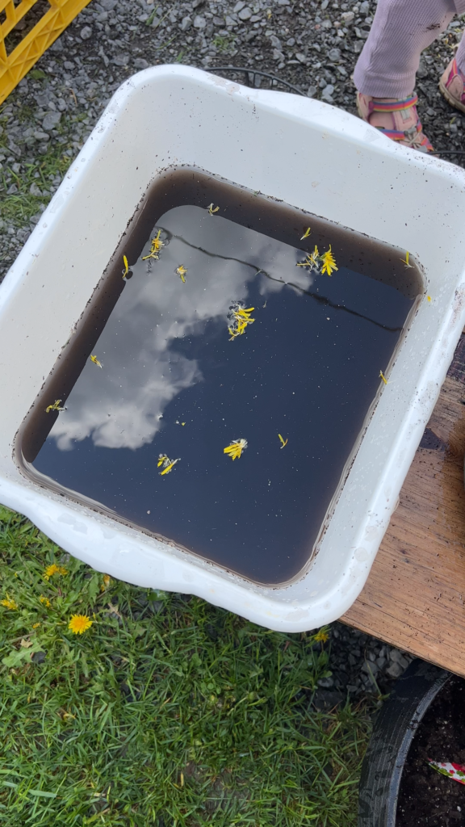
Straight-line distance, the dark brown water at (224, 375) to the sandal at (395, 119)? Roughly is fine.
about 37 centimeters

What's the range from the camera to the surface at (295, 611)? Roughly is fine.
about 52 centimeters

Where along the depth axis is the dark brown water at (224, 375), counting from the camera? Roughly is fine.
about 71 centimeters

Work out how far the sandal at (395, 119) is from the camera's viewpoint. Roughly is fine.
about 80 centimeters

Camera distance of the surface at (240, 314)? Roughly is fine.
about 72 centimeters

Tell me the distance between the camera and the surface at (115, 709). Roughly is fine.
about 68 centimeters

